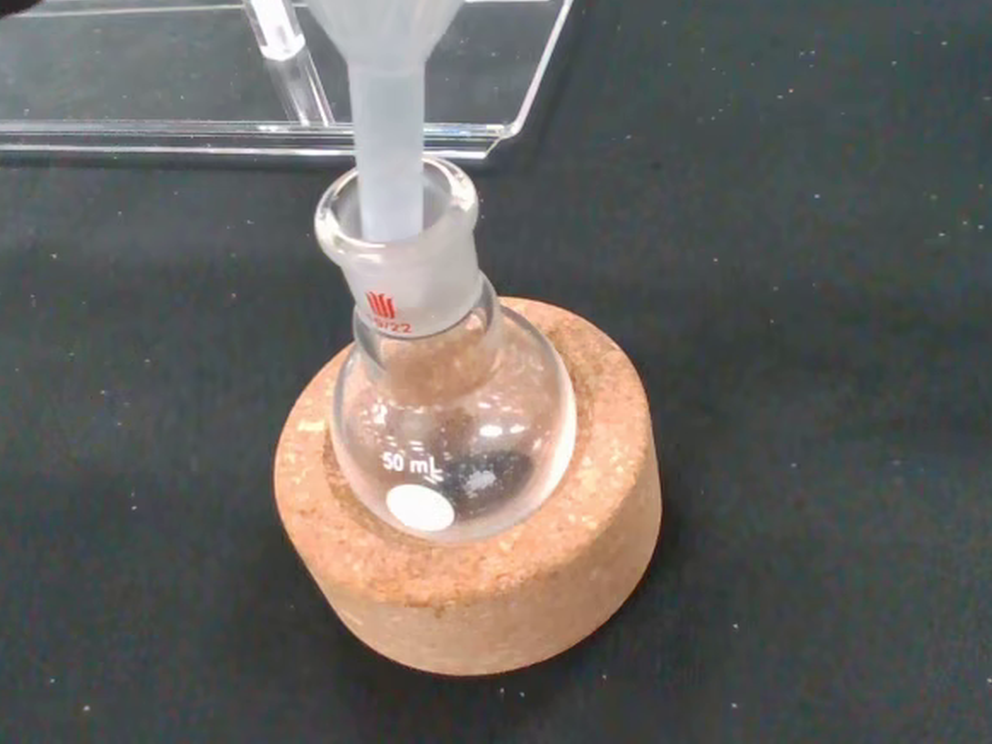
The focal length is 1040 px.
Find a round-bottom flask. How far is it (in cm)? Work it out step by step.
Location: (455, 418)
Endpoints: (346, 364), (544, 336)
Apparent span = √((544 − 346)² + (364 − 336)²) = 200 px
Real span ≈ 3.8 cm
Distance = focal length × real span / apparent span = 1040 × 3.8 / 200 = 19.8 cm
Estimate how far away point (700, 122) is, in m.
0.318
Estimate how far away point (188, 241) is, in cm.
32.3
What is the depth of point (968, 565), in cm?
20.5
